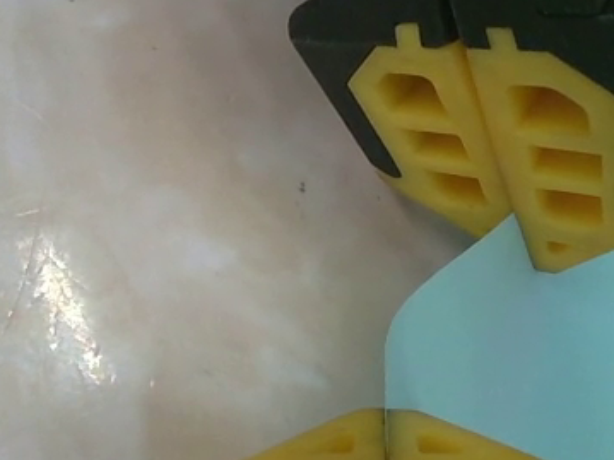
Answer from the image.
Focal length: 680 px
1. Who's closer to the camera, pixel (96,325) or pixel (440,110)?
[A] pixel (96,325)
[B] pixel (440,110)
B
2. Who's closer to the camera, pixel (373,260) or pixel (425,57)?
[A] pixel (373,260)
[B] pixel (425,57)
B
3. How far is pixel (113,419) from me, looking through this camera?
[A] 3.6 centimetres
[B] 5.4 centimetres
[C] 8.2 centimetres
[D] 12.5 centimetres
D
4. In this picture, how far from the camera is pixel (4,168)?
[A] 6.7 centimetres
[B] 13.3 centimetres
B
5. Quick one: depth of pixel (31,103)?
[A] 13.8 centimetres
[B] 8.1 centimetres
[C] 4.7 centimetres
A
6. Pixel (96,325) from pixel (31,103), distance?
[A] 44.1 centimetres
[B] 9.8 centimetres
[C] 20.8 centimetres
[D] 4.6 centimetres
D
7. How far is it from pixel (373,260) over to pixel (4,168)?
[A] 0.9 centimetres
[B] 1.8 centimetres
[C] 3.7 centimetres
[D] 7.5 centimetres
D
